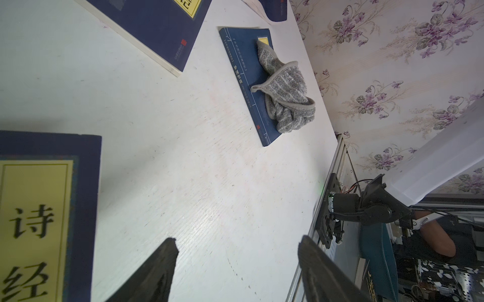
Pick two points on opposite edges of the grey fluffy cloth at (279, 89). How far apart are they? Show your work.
True span ≈ 16.6 cm
Endpoints: (259, 40), (296, 129)
Span in the image = √((296 - 259)² + (129 - 40)²) = 96 px
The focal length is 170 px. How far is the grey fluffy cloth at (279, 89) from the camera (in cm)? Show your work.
Depth = focal length × true span / span in the image = 170 × 16.6 / 96 = 29.4 cm
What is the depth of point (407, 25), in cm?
45.8
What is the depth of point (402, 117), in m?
0.55
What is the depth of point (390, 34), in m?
0.48
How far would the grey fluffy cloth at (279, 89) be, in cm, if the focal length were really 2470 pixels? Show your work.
Depth = focal length × true span / span in the image = 2470 × 16.6 / 96 = 427.1 cm
